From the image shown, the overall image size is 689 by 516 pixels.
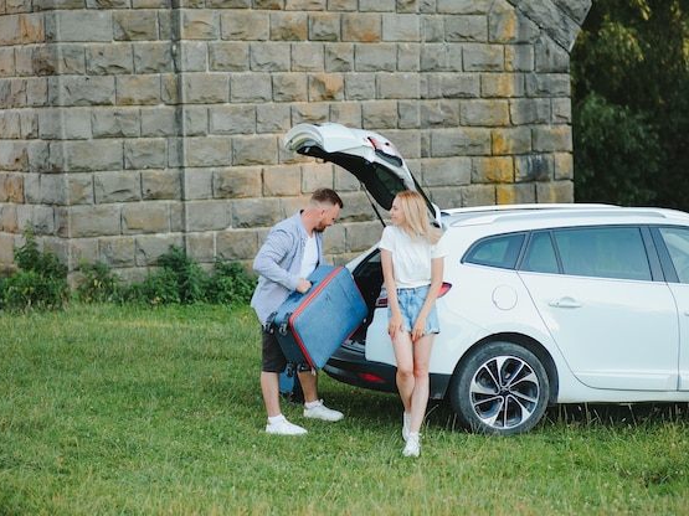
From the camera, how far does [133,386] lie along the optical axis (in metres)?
9.95

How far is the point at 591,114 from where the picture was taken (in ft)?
73.0

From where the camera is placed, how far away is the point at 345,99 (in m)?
14.8

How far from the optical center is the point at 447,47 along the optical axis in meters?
15.4

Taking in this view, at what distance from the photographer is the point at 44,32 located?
1366 cm

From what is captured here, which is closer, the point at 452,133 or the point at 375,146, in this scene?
the point at 375,146

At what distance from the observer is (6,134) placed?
1441 cm

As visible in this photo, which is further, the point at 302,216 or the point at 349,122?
the point at 349,122

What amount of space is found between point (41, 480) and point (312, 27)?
8503 millimetres

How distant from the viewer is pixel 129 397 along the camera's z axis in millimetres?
9555

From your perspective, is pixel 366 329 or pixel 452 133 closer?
pixel 366 329

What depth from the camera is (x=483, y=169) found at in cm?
1581

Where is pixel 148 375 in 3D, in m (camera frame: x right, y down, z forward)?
(-1.60, 0.96, 10.38)

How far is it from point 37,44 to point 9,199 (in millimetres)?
1862

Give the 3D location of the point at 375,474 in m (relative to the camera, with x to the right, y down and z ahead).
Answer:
(0.18, 1.26, 7.37)

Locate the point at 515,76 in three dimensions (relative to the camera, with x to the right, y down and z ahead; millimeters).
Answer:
(2151, -2284, 15885)

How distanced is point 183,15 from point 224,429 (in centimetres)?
657

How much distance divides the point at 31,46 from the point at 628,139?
1213 cm

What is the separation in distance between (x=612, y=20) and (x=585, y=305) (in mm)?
15221

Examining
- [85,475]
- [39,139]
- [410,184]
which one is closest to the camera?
[85,475]

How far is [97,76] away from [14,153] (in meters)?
1.45

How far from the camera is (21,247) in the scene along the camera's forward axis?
46.3ft

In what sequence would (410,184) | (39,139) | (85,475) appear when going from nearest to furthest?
(85,475) → (410,184) → (39,139)
